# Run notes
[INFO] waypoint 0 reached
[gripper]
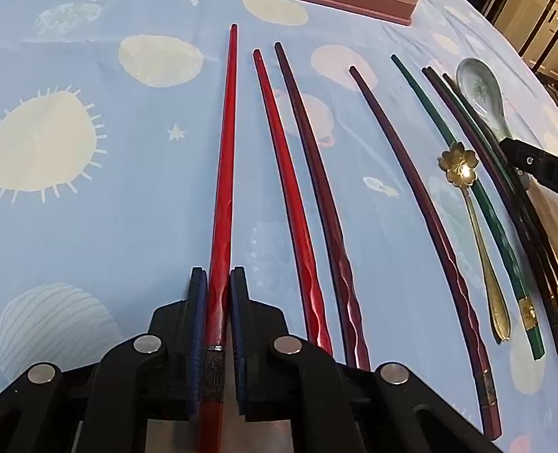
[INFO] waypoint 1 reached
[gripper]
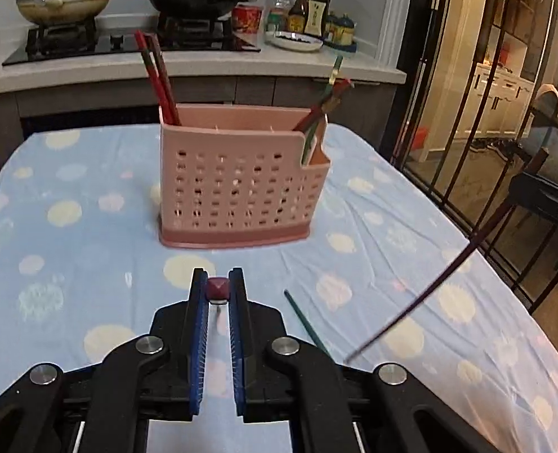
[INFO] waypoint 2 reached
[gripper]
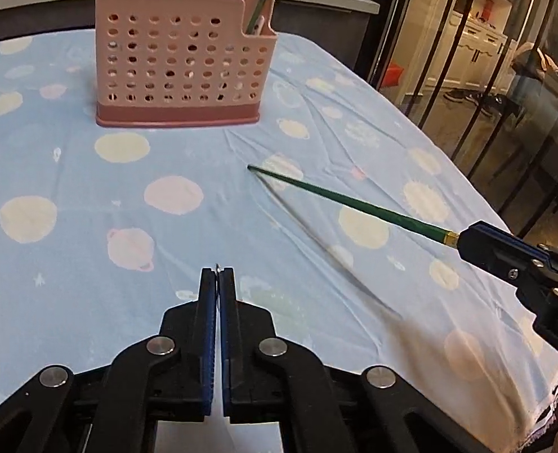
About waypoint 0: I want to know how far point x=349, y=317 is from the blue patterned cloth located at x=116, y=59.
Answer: Somewhere around 18.2cm.
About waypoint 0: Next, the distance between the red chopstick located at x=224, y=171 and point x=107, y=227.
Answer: Best guess: 5.6cm.
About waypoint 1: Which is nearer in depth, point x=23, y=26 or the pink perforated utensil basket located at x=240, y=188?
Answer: The pink perforated utensil basket located at x=240, y=188, it seems.
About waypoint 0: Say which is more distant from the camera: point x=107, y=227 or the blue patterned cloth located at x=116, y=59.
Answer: I think the blue patterned cloth located at x=116, y=59.
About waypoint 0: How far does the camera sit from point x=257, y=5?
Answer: It's roughly 23.2cm from the lens.
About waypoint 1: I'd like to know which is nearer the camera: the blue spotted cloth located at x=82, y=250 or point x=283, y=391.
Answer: The nearer one is point x=283, y=391.
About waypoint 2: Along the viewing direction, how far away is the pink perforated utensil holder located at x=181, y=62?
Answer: That's 29.2cm.
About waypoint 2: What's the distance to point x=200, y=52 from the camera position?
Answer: 29.2cm.
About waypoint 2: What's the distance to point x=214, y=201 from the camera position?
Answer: Point x=214, y=201 sits about 28.7cm away.
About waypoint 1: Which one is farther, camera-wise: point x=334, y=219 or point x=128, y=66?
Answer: Point x=128, y=66 is farther.
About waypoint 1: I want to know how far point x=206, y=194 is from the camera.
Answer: About 34.3cm.
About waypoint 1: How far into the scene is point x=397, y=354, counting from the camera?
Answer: Point x=397, y=354 sits about 32.5cm away.
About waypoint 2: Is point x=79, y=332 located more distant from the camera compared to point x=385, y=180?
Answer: No
